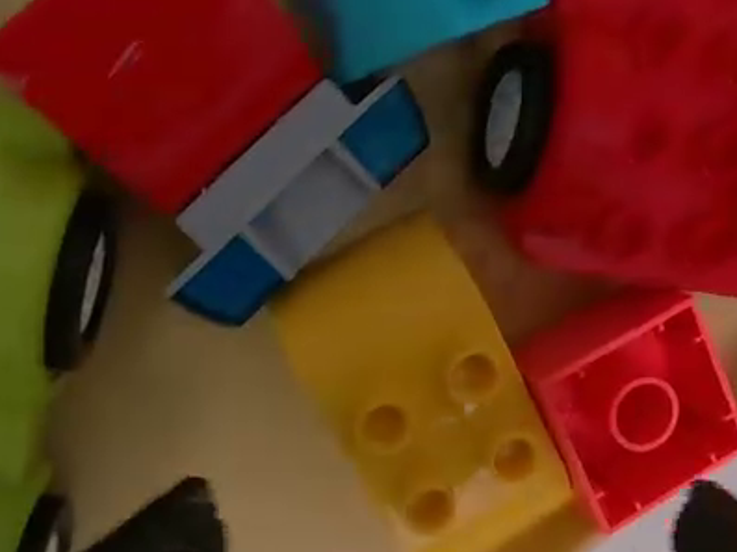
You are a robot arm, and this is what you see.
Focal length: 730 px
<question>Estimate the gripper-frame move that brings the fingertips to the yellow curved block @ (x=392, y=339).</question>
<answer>Left by 0.9 cm, up by 0.9 cm and forward by 2.9 cm.</answer>
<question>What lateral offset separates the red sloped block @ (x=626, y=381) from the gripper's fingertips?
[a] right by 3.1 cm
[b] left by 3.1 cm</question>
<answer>[a]</answer>
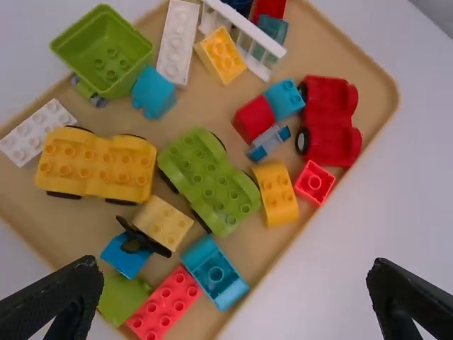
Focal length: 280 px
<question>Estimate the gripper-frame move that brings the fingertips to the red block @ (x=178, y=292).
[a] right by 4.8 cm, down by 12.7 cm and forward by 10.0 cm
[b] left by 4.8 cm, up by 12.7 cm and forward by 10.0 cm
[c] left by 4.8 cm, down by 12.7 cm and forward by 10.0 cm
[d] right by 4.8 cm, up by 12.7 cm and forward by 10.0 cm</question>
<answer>[c]</answer>
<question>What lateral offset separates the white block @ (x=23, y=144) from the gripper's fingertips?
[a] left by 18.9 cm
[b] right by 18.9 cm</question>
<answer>[a]</answer>
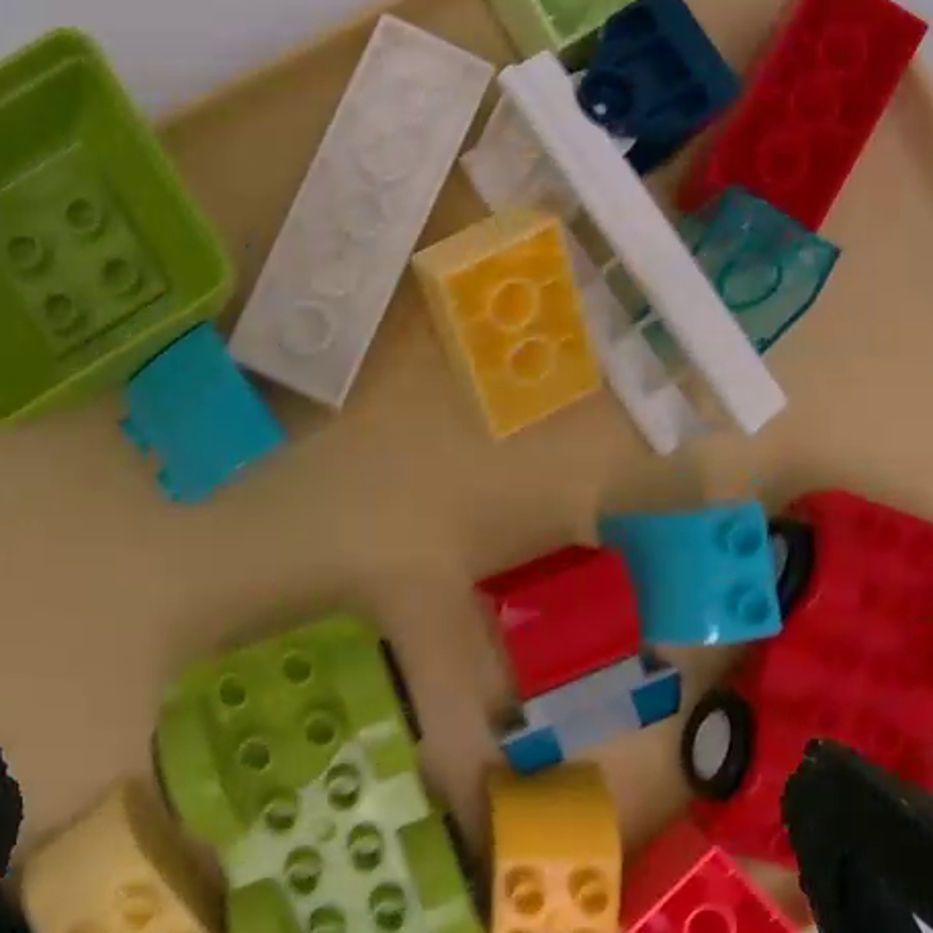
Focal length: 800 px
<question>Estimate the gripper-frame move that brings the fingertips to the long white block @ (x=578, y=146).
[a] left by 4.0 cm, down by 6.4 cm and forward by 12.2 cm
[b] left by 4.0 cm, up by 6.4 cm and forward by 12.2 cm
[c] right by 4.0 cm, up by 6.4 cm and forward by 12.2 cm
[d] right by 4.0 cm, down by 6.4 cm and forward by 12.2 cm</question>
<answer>[c]</answer>
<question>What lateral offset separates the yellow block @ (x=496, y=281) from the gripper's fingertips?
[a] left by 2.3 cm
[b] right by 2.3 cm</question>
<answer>[b]</answer>
